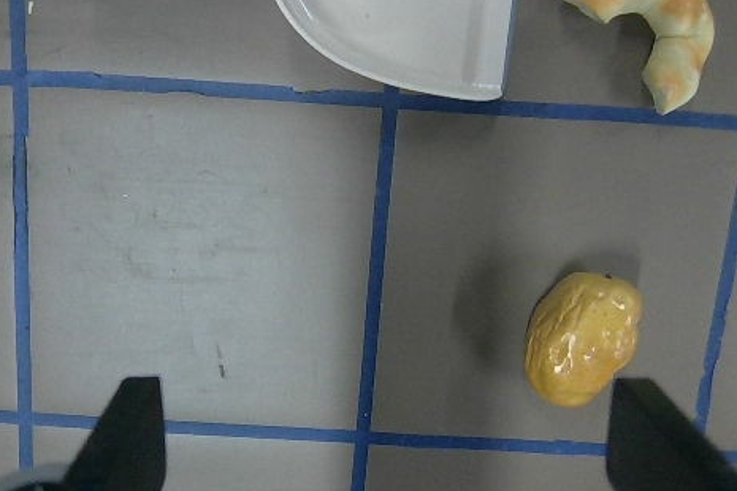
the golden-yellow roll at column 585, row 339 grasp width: 3 in
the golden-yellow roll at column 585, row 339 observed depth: 18 in
